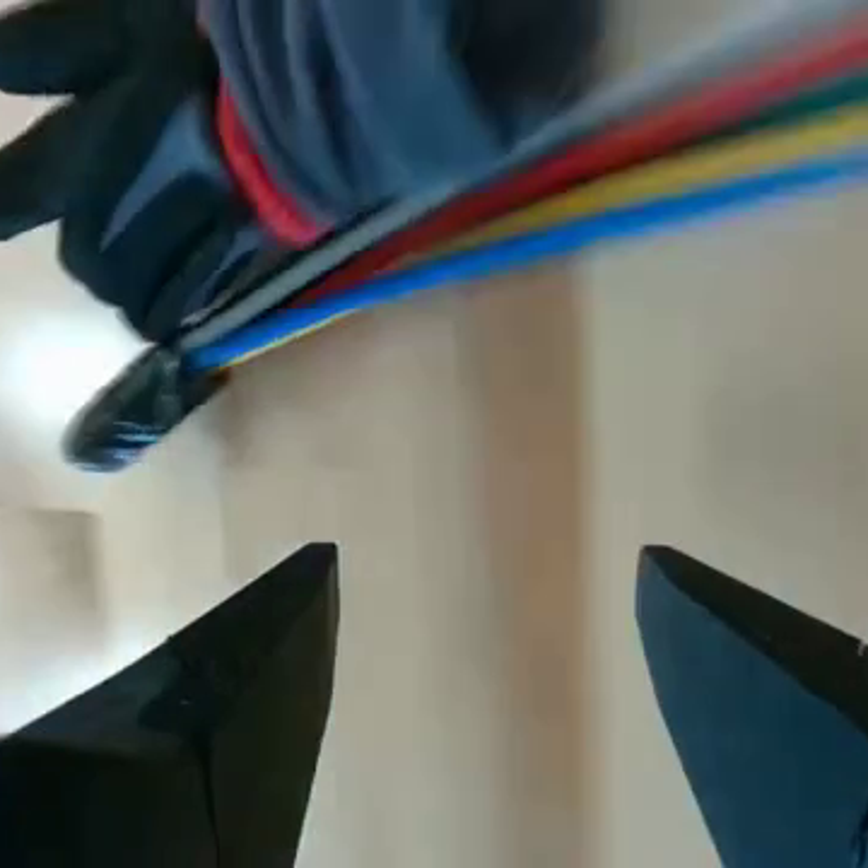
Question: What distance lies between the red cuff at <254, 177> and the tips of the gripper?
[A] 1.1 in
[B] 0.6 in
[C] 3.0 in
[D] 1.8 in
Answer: C

